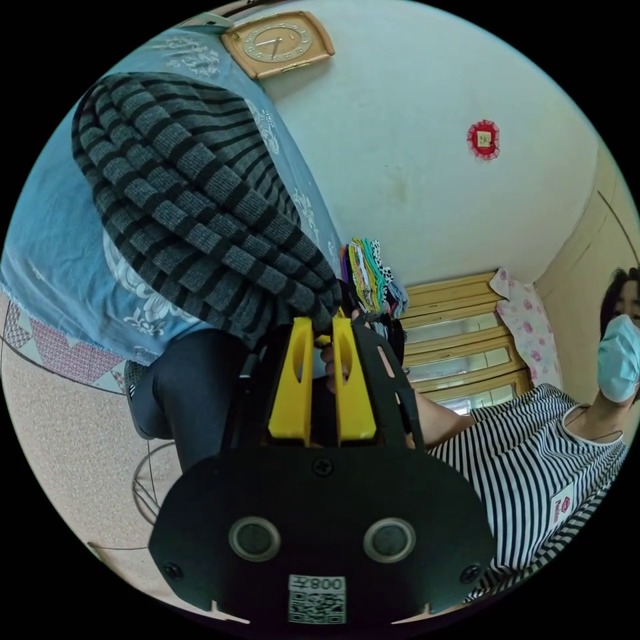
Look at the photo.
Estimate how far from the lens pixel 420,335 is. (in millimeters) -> 1958
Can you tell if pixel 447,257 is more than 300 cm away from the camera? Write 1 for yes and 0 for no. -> 0
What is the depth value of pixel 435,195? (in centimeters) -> 107.9
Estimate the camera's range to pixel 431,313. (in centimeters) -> 192.8
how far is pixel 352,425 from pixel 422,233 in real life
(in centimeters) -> 184.6
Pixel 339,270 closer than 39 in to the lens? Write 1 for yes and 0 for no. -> 0
